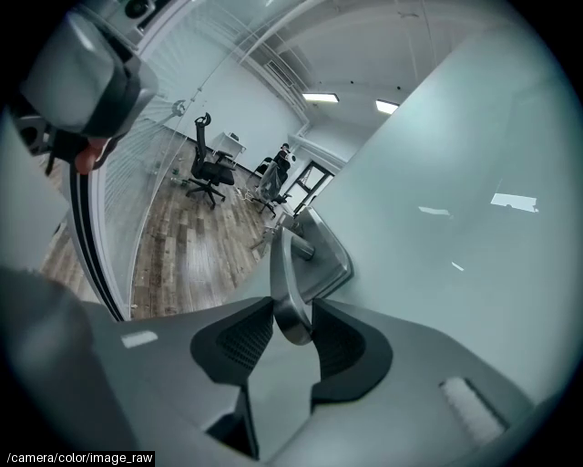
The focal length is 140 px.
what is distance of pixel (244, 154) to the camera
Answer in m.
about 3.3 meters
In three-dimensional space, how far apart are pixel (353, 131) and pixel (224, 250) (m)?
about 3.8 meters
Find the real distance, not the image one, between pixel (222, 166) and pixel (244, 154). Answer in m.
about 2.2 meters
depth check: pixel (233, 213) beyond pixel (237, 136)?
nope
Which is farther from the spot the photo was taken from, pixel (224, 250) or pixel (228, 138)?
pixel (228, 138)
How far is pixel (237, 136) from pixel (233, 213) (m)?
about 2.4 meters
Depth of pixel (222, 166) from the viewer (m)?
about 1.5 meters
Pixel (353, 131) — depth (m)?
about 2.8 meters
